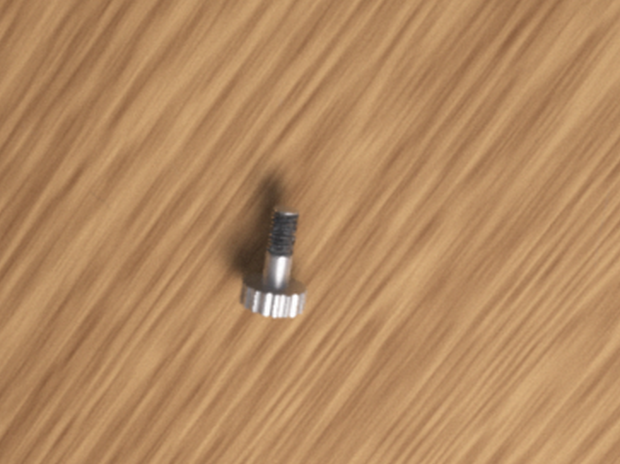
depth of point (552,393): 361 millimeters.
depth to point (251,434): 367 millimeters.
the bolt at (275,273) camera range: 331 millimeters.
